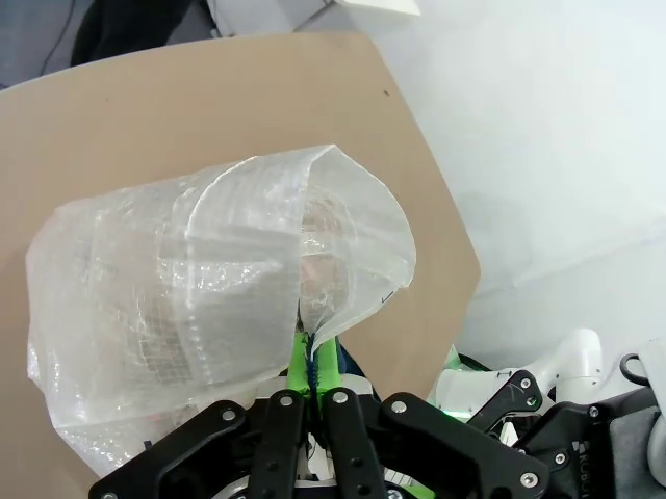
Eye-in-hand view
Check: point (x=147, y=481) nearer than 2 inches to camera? no
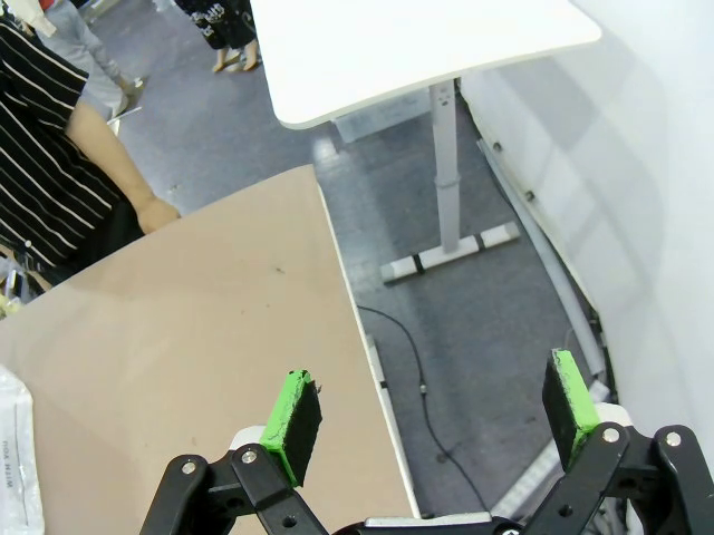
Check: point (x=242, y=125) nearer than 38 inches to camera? no
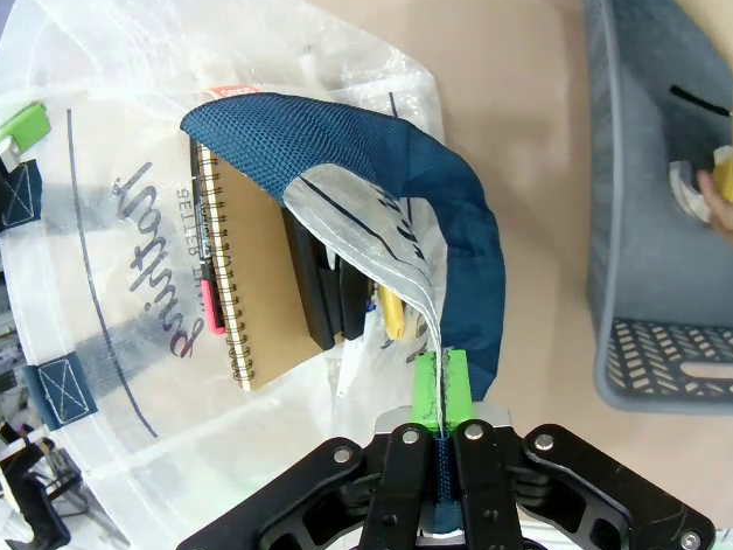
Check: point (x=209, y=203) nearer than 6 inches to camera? no
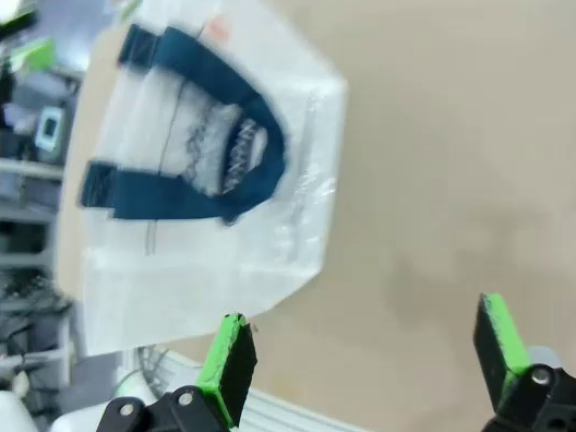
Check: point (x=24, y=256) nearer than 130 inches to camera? yes
